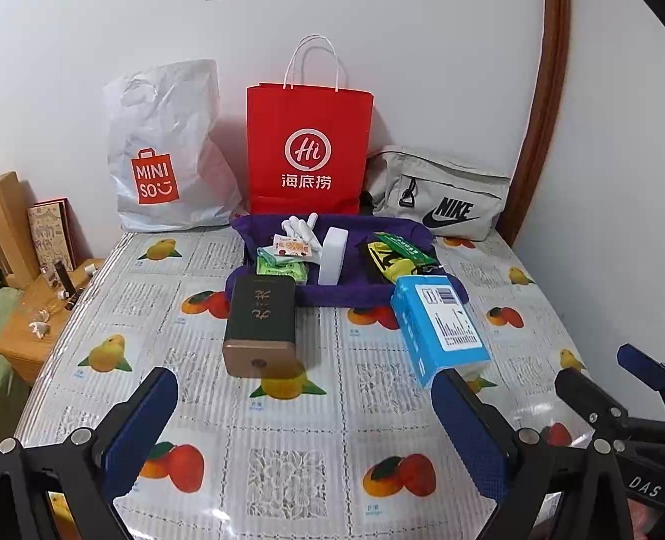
[INFO] the point at (377, 294) depth (from camera): 45 centimeters
[INFO] extra camera distance the point at (213, 168) compared to the point at (337, 350): 10 centimeters
[INFO] depth of the point at (446, 247): 65 centimeters
